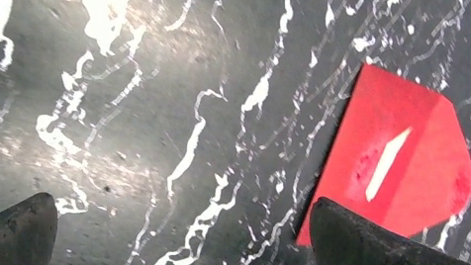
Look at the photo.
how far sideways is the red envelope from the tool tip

Best guess: 20 cm right.

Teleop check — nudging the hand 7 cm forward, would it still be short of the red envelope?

yes

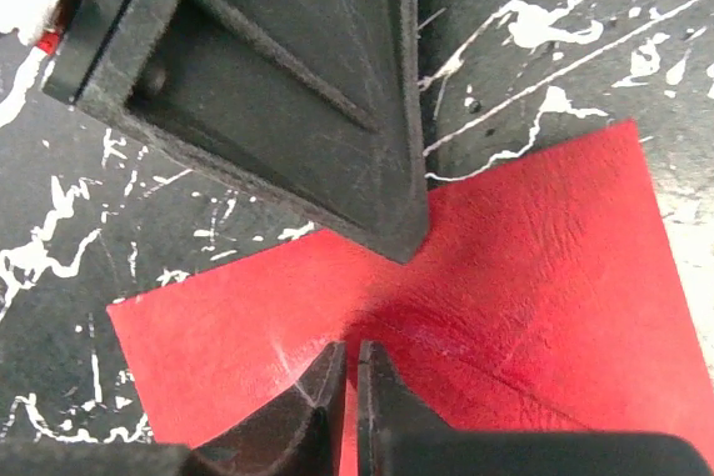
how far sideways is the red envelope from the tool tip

Best guess: 5 cm right.

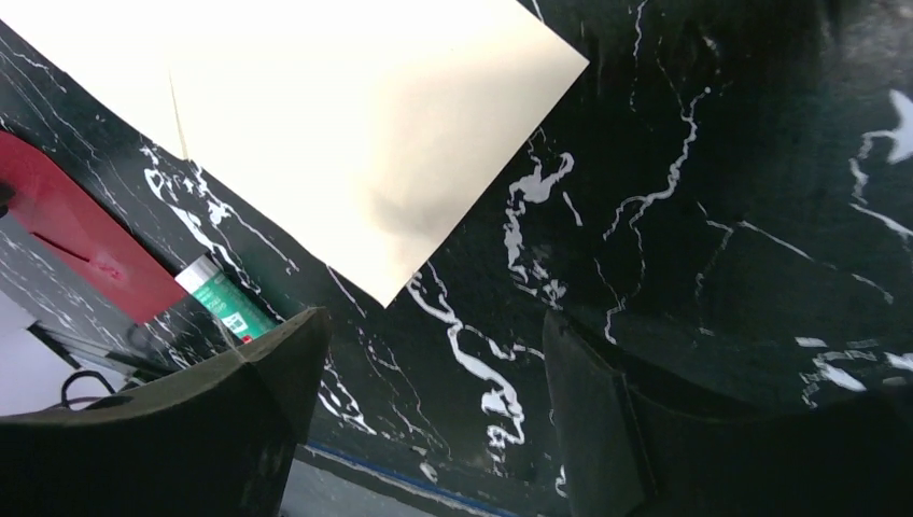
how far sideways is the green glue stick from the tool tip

Best guess: 13 cm left.

